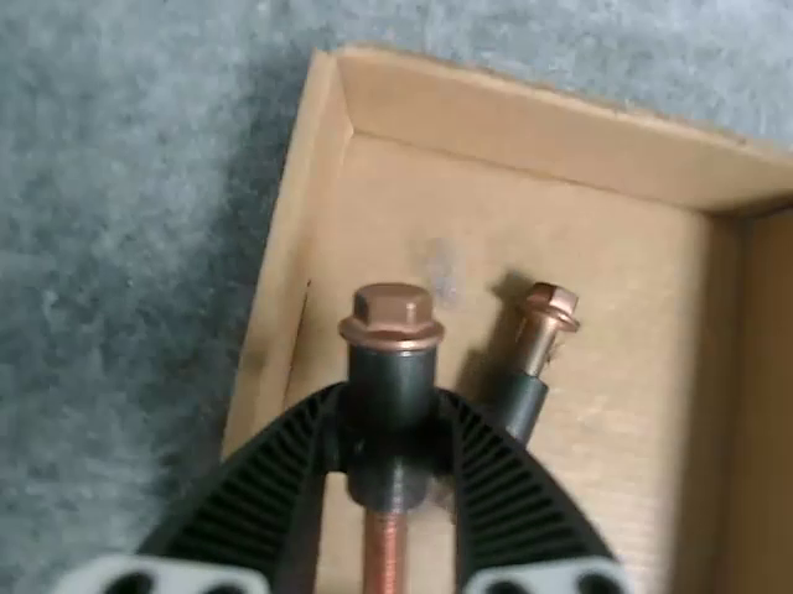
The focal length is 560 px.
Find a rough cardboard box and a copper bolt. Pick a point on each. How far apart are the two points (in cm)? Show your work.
Rough cardboard box: at (639, 210), depth: about 19.7 cm
Copper bolt: at (549, 306), depth: about 17.4 cm
Offset in the image plane: about 5.0 cm
Depth offset = 19.7 - 17.4 = 2.3 cm
Total distance = sqrt(offset in the image plane^2 + depth offset^2) = sqrt(5.0^2 + 2.3^2) = 5.5 cm
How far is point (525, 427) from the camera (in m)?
0.168
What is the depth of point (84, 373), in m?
0.166
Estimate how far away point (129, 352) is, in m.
0.168
